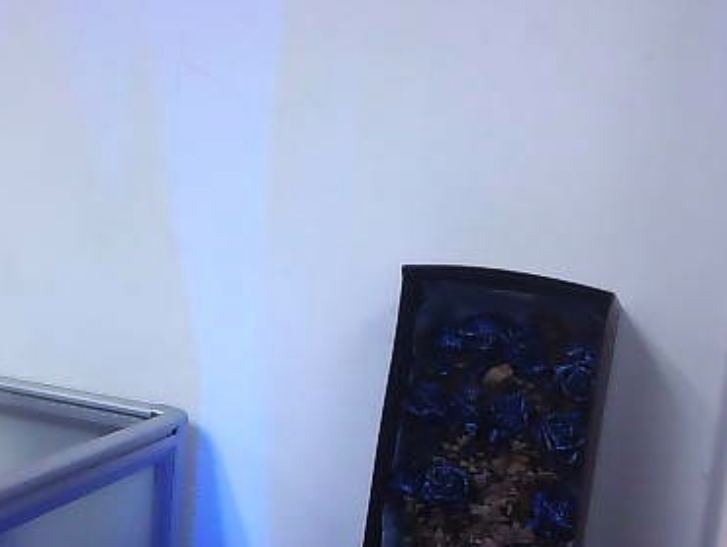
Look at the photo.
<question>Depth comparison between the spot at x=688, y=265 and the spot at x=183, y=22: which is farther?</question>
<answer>The spot at x=183, y=22</answer>
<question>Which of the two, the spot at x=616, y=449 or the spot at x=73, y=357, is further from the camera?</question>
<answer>The spot at x=73, y=357</answer>
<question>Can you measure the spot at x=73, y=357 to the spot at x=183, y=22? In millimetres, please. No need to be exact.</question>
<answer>Around 463 millimeters</answer>
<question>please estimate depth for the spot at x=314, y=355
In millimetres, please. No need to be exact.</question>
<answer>Around 1076 millimeters</answer>
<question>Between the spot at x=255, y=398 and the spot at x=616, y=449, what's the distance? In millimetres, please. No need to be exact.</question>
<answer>Around 430 millimeters</answer>
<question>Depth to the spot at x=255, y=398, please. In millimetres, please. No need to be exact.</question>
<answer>Around 1104 millimeters</answer>
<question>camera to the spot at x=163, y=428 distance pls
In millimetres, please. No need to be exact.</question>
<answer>Around 1057 millimeters</answer>
